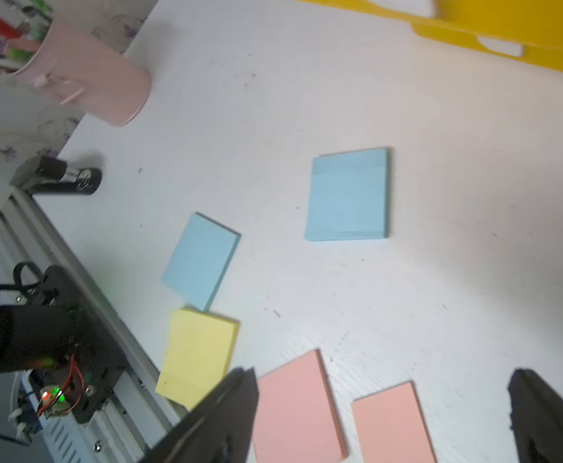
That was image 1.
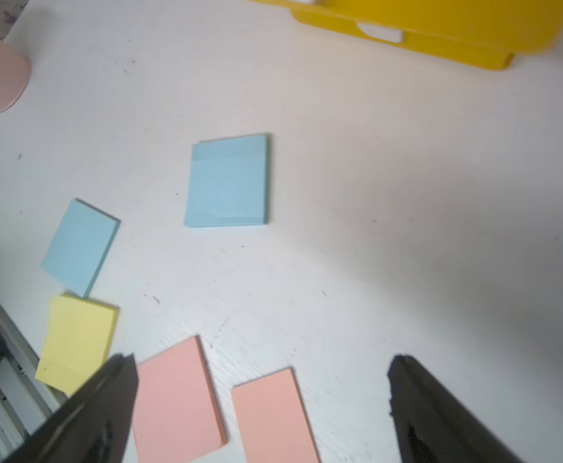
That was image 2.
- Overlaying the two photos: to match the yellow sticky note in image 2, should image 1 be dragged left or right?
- Left.
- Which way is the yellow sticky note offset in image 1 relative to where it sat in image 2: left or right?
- Right.
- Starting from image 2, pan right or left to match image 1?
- Left.
